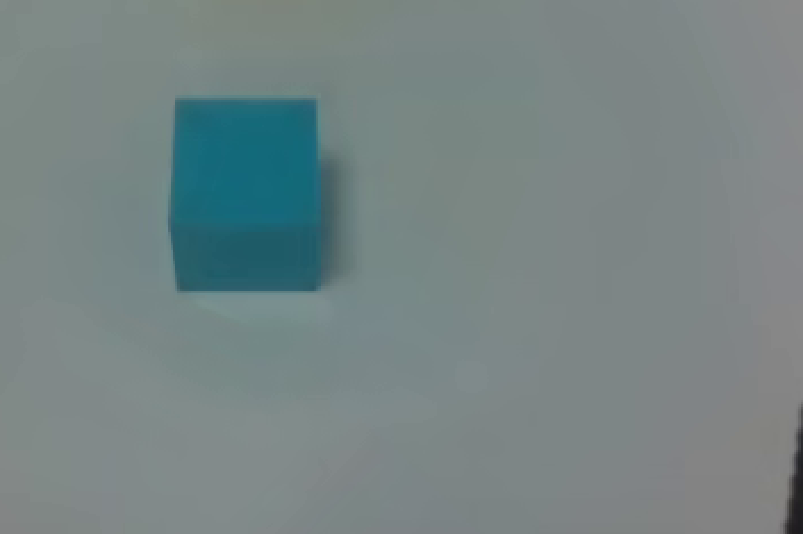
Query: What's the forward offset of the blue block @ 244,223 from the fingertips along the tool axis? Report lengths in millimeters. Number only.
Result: 234
